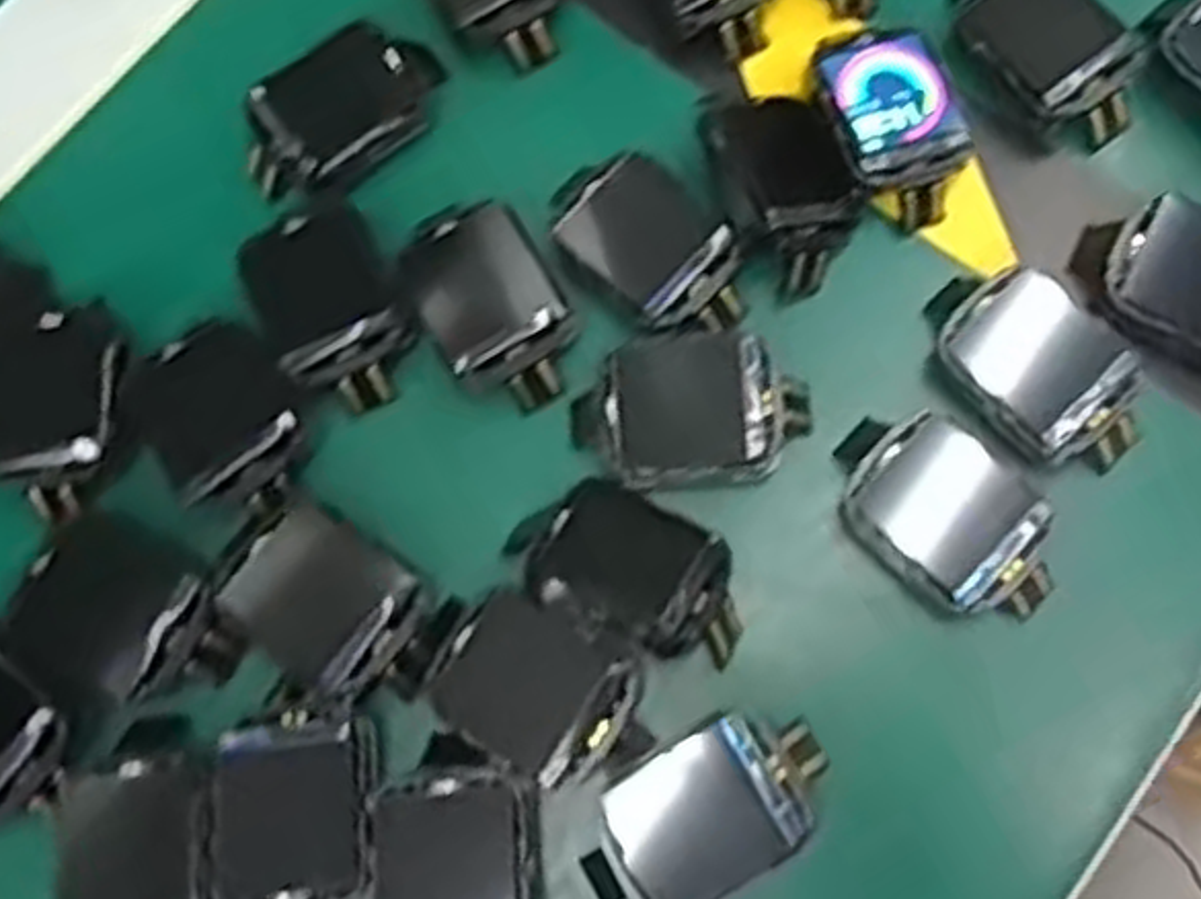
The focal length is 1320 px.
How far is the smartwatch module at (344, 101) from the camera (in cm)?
32.4
